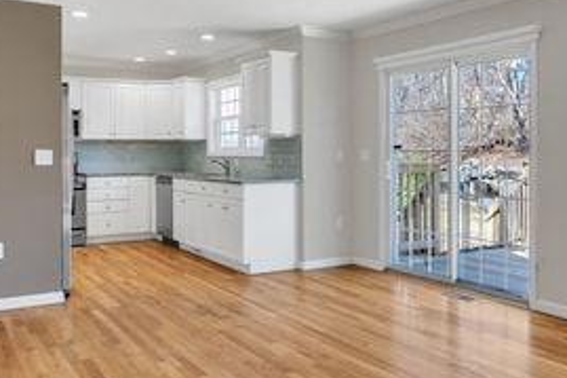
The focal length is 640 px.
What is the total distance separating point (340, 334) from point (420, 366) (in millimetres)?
760

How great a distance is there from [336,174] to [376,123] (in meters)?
0.71

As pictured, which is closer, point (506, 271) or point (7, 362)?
point (7, 362)

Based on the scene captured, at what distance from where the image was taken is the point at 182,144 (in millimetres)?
9937

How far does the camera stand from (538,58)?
4.48 meters

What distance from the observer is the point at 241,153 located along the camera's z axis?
7633 millimetres

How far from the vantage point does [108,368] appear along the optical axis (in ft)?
12.2

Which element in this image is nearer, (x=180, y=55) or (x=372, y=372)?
(x=372, y=372)

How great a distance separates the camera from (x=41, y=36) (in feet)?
17.0

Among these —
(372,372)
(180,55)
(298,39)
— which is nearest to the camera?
(372,372)

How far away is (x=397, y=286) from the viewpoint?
5579mm

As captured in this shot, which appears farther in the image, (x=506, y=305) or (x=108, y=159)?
(x=108, y=159)

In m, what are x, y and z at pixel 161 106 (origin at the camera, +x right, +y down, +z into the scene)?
(-1.69, -1.19, 9.27)

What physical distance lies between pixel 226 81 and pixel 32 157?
3354 millimetres

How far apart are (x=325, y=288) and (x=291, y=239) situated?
106cm

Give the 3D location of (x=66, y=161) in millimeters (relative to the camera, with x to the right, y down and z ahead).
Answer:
(-1745, -239, 5463)

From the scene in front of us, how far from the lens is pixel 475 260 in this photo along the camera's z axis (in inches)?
216

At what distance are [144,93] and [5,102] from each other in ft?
13.7

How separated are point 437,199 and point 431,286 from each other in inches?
31.2

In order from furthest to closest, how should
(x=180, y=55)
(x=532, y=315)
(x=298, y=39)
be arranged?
(x=180, y=55) > (x=298, y=39) > (x=532, y=315)

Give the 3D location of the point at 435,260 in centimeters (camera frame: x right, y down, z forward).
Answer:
(142, 66, 583)

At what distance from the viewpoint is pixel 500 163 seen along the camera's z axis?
5.05 m

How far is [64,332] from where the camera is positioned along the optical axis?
4480 millimetres
